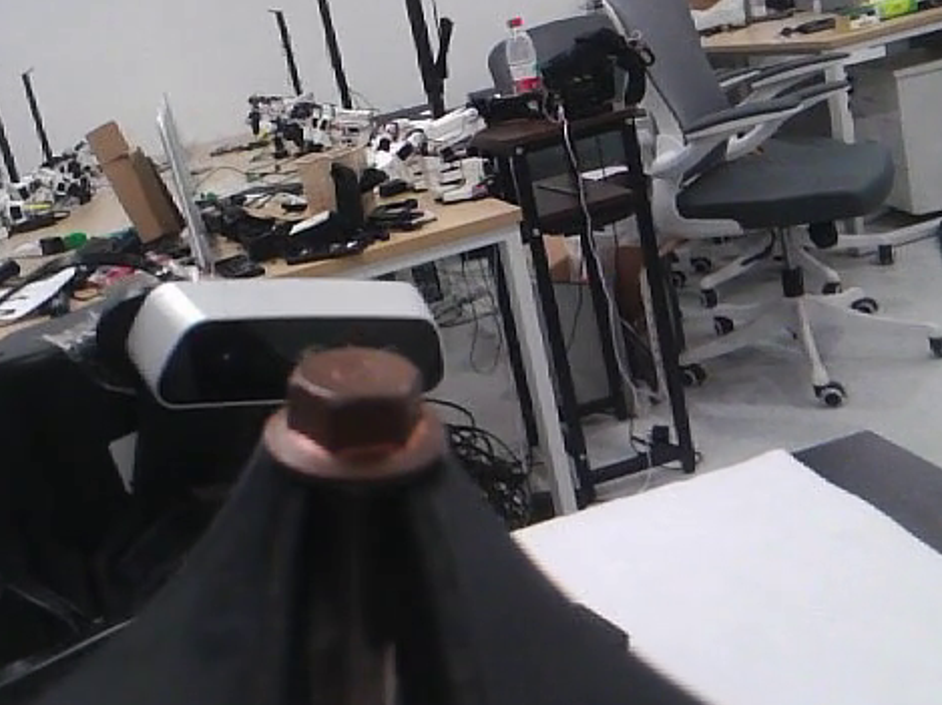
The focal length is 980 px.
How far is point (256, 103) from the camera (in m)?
3.914
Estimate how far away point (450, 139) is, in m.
2.082
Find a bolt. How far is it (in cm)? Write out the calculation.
Pixel: (354, 400)
Edges: (288, 401), (420, 401)
Size in pixels = 420 - 288 = 132 px
Actual size: about 1.4 cm
Distance = focal length * actual size / size in pixels = 980 * 1.4 / 132 = 10.4 cm
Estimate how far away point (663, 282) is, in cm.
226.4
